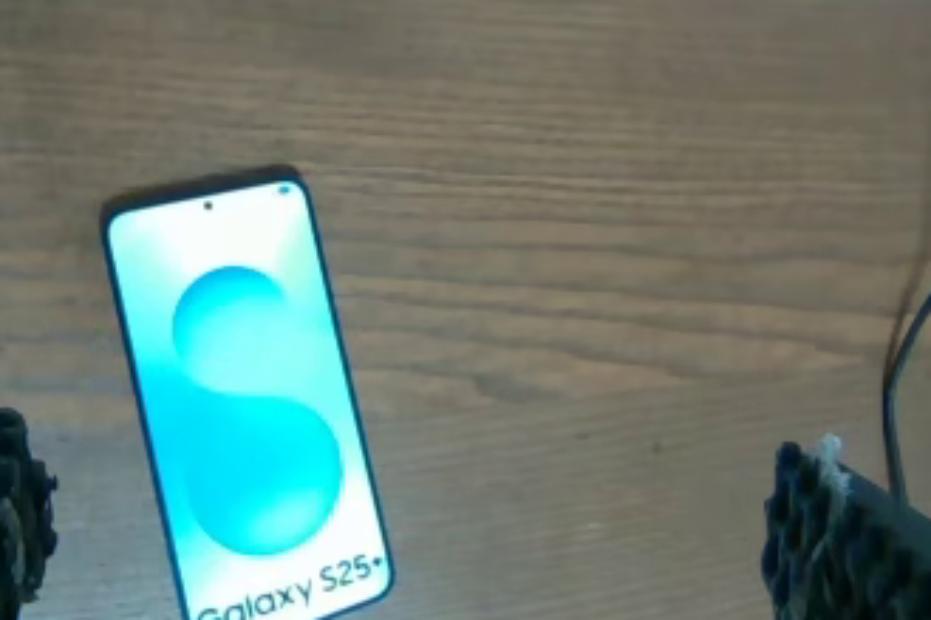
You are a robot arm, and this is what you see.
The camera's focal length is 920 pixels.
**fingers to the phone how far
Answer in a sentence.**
The distance separating the phone from the fingertips is 23.8 cm.

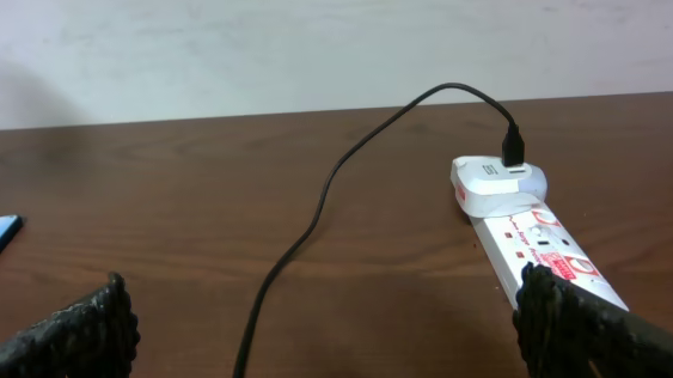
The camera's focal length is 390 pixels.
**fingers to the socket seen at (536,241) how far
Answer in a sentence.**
The distance separating the socket seen at (536,241) from the fingertips is 26.2 cm.

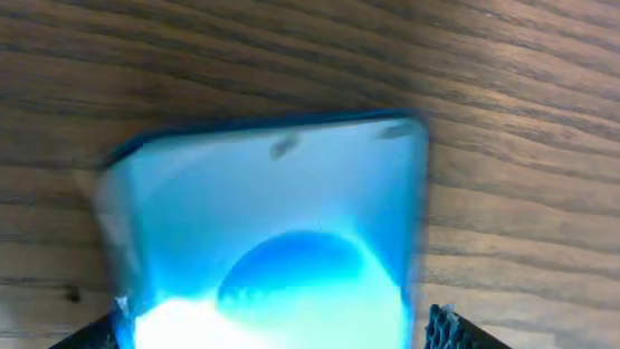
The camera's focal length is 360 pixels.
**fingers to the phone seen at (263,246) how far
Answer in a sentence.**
The distance separating the phone seen at (263,246) from the fingertips is 2.3 cm.

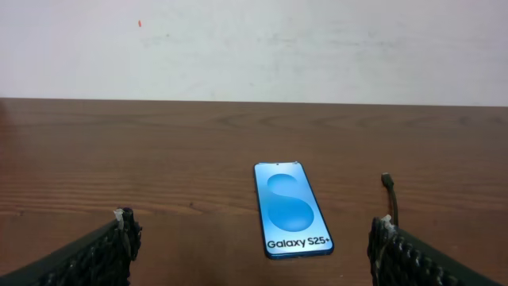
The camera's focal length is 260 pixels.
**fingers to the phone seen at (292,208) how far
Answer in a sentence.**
The distance separating the phone seen at (292,208) from the fingertips is 23.1 cm.

